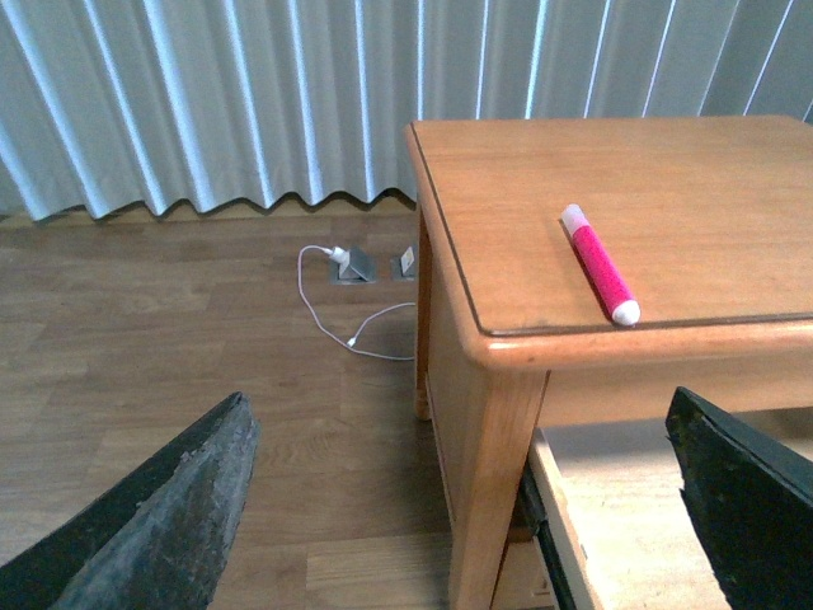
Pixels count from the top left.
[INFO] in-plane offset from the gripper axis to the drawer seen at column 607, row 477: 167 millimeters to the right; 274 millimeters down
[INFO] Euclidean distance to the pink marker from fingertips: 218 millimeters
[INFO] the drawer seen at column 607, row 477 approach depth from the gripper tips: 231 millimeters
